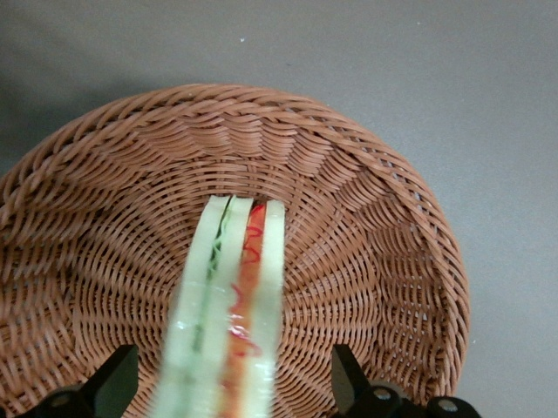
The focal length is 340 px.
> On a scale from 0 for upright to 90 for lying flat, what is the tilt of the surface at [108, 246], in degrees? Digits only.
84
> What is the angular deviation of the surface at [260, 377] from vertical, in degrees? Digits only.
61
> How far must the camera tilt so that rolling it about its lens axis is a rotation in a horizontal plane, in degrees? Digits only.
11
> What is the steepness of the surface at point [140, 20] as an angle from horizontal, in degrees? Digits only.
0
